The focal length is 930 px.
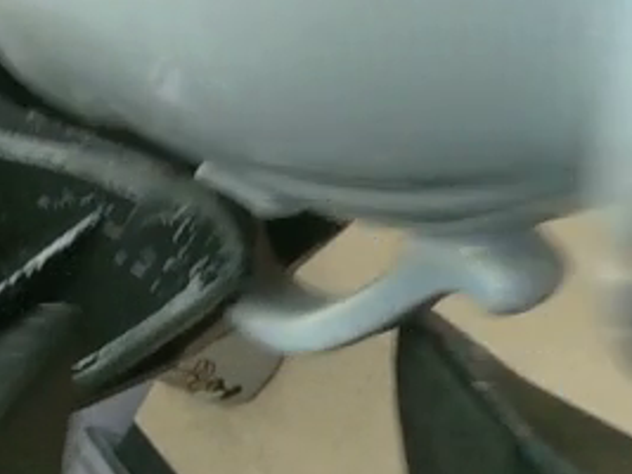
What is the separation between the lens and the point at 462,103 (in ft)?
0.309

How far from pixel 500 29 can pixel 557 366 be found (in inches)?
17.12

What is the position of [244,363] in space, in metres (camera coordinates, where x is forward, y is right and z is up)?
(0.633, -0.049, -0.085)

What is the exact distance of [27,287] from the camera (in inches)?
6.81

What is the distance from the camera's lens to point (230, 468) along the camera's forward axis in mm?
639

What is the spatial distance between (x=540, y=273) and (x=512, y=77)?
0.119 feet

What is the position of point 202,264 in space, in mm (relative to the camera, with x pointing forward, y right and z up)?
(142, -18, -4)

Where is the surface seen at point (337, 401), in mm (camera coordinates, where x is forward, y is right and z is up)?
(597, 12, -104)

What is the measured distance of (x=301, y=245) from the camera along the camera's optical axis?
160 mm

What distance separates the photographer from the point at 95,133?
163 mm

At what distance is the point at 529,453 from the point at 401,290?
45mm

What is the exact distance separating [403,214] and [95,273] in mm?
69

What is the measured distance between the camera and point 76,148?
15.6 centimetres

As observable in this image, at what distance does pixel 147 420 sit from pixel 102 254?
1.947ft

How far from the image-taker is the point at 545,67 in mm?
88

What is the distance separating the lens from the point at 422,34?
9.2cm

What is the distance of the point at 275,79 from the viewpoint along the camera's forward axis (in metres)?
0.103

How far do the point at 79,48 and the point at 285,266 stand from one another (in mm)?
55
